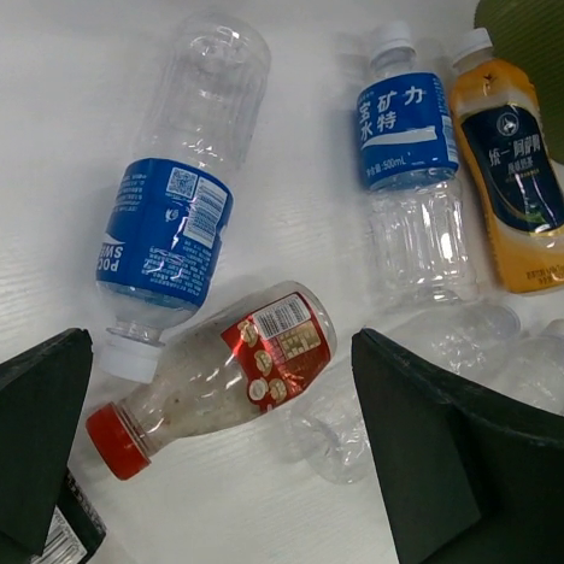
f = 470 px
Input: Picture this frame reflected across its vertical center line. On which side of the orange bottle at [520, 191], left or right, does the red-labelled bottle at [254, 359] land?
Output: right
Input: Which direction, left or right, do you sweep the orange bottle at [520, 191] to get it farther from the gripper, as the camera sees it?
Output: right
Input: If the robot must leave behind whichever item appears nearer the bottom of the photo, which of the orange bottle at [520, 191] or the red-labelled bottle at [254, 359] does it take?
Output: the orange bottle
